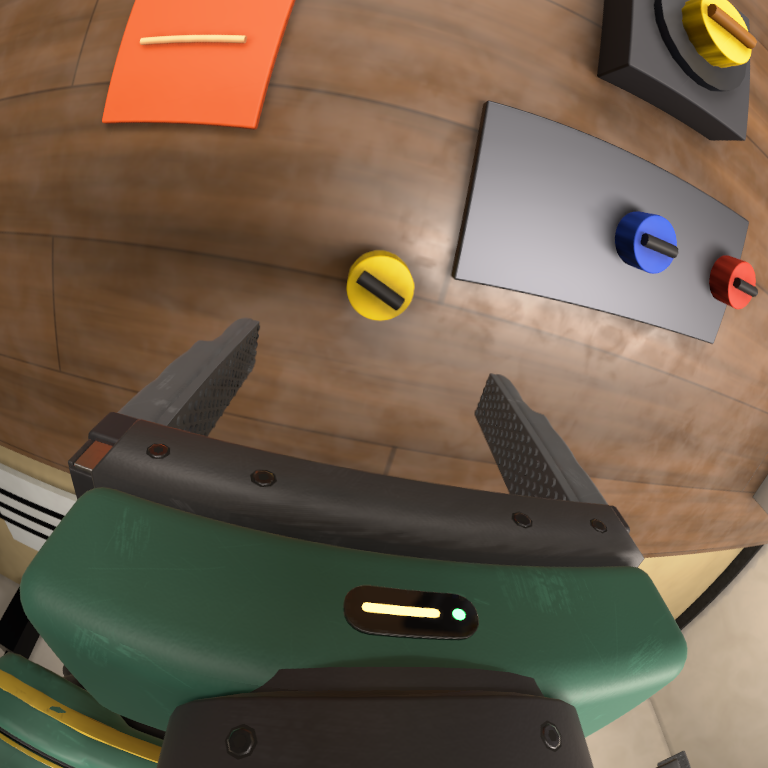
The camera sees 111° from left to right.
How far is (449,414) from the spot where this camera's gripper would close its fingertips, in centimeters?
15.8

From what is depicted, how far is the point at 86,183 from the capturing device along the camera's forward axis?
0.22 metres

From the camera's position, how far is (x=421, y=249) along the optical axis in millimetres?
265

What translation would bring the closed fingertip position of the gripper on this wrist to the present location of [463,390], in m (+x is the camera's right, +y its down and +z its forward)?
(0.070, 0.012, 0.132)

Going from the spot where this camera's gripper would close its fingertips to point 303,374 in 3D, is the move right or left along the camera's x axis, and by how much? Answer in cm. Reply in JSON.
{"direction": "left", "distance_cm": 5.8}

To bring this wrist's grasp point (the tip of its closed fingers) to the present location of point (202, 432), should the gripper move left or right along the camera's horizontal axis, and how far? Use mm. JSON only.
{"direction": "left", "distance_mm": 54}

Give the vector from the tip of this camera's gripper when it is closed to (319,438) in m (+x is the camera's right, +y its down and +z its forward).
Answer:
(-0.050, 0.053, 0.148)

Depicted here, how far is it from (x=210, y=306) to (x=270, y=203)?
9.0 cm

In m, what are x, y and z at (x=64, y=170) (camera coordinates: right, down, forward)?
(-0.259, -0.173, 0.213)

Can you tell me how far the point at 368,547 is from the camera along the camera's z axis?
6.0 cm

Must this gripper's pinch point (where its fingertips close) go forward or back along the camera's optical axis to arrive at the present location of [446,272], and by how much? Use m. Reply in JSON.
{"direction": "forward", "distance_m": 0.088}

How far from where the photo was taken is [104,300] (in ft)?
0.88

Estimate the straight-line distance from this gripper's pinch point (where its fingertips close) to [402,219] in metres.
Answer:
0.13

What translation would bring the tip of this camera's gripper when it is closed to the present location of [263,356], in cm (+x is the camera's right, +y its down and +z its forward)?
(-8.8, -1.5, 11.2)

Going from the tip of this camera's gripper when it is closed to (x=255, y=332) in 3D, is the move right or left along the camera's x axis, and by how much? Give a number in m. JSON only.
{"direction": "left", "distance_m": 0.052}

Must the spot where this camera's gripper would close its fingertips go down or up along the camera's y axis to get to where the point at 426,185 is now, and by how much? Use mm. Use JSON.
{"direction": "up", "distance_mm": 128}

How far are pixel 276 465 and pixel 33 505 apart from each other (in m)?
2.24

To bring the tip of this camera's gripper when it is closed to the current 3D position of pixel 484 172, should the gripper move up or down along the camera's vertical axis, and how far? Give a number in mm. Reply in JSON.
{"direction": "up", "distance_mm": 133}

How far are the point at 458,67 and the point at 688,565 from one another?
2.98 m

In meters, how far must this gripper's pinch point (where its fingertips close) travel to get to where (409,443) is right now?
0.17
